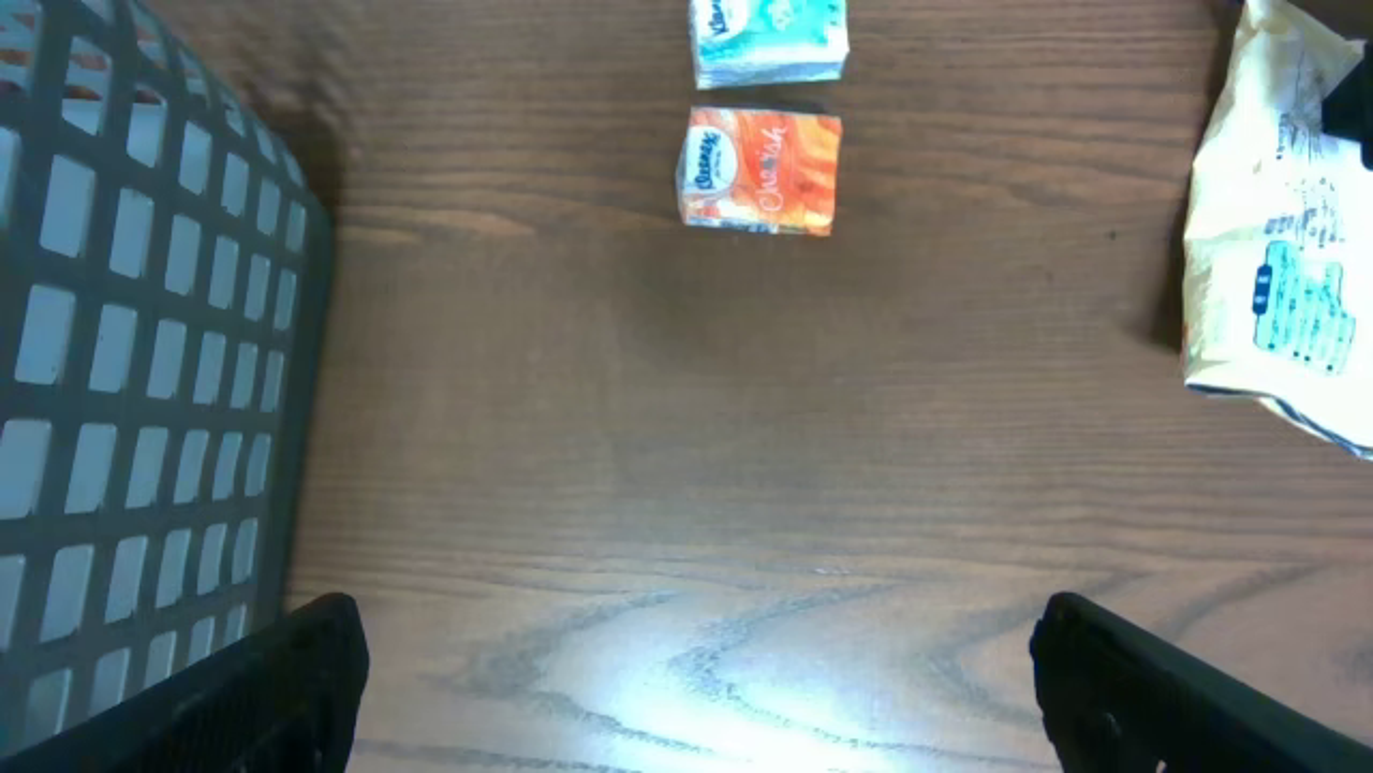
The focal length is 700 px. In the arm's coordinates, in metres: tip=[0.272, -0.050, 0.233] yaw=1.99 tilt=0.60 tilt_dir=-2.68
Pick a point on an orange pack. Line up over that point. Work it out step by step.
Orange pack: pixel (760, 153)
Spot straight below the gripper: (702, 530)
Gap right in the image ≈ 0.026 m
Gap up in the image ≈ 0.176 m
Image right, in the arm's axes = (cos(yaw), sin(yaw)) = (cos(1.99), sin(1.99)) = (-0.407, 0.913)
Image up, in the arm's axes = (-sin(yaw), cos(yaw)) = (-0.913, -0.407)
Move = gap right · image right + gap up · image up = 0.026 · (-0.407, 0.913) + 0.176 · (-0.913, -0.407) = (-0.171, -0.048) m
Goal = tip + move = (0.272, -0.050) + (-0.171, -0.048) = (0.101, -0.098) m
Distance to move = √((-0.171)² + (-0.048)²) = 0.178 m
Lined up to begin with (within 0.02 m)? 0.178 ≥ 0.02, so no
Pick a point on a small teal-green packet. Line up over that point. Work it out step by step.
Small teal-green packet: pixel (764, 41)
Spot straight below the gripper: (702, 530)
Gap right in the image ≈ 0.028 m
Gap up in the image ≈ 0.232 m
Image right, in the arm's axes = (cos(yaw), sin(yaw)) = (cos(1.99), sin(1.99)) = (-0.407, 0.913)
Image up, in the arm's axes = (-sin(yaw), cos(yaw)) = (-0.913, -0.407)
Move = gap right · image right + gap up · image up = 0.028 · (-0.407, 0.913) + 0.232 · (-0.913, -0.407) = (-0.223, -0.069) m
Goal = tip + move = (0.272, -0.050) + (-0.223, -0.069) = (0.049, -0.119) m
Distance to move = √((-0.223)² + (-0.069)²) = 0.233 m
Lined up to begin with (within 0.02 m)? 0.233 ≥ 0.02, so no
